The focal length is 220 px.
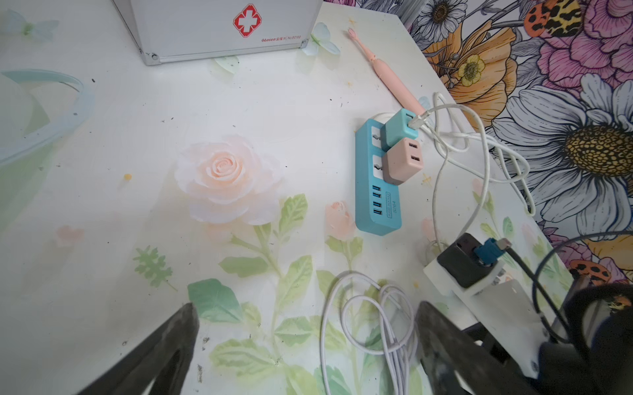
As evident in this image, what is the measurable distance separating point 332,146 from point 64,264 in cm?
30.2

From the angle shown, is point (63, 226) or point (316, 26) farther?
point (316, 26)

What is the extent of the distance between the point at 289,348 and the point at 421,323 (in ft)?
0.532

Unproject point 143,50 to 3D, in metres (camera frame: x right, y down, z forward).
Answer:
(-0.186, -0.148, 0.248)

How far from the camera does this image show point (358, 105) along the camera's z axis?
39.7 centimetres

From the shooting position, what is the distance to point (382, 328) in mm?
242

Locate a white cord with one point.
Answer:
[419,120]

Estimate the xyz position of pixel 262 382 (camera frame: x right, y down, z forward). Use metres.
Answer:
(-0.042, 0.158, 0.195)

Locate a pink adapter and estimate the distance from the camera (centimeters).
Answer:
(401, 160), 27.9 centimeters

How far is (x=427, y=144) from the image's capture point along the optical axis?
434 mm

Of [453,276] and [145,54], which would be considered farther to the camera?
[145,54]

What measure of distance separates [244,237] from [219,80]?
0.670 feet

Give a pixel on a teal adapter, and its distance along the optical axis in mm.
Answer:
(399, 128), 298 mm

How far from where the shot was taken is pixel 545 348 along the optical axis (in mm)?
168

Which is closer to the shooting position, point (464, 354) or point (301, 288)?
point (464, 354)

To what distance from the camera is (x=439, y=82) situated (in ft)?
1.823

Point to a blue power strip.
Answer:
(376, 191)

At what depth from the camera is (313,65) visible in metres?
0.391

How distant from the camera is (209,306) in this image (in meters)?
0.201

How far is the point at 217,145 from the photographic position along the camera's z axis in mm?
264

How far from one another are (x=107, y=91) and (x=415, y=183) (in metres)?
0.430
